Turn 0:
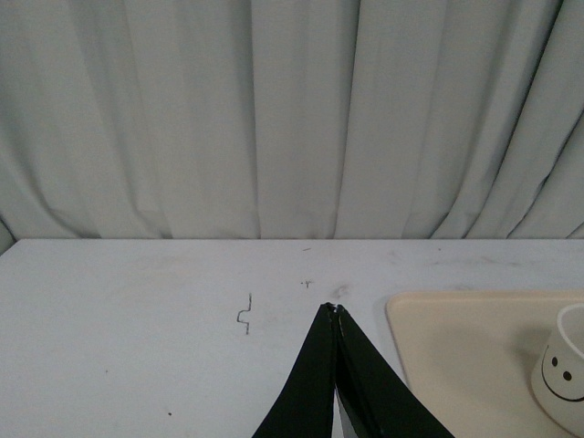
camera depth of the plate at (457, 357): 15 inches.
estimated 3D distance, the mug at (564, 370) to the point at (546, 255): 12 inches.
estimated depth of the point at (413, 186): 20 inches.
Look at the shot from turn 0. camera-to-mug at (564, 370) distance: 12 inches.
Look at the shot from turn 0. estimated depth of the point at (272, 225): 22 inches.
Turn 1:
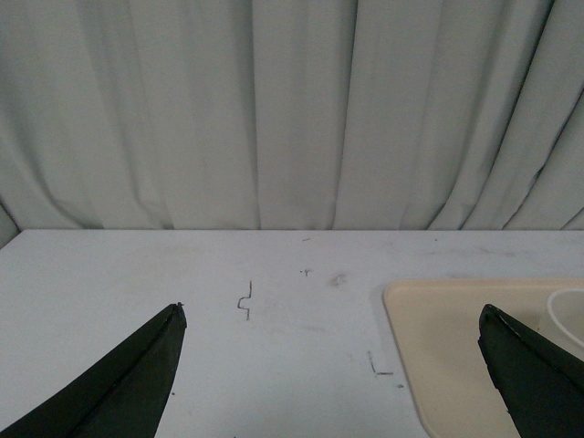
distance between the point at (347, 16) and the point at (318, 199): 10 inches.
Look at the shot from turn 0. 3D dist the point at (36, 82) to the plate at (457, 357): 23 inches.
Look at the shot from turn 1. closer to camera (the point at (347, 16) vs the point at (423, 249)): The point at (347, 16).
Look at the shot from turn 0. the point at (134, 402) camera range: 14 inches.
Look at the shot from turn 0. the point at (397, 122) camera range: 18 inches.
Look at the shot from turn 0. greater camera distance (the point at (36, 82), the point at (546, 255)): The point at (546, 255).
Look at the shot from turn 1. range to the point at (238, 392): 14 inches.
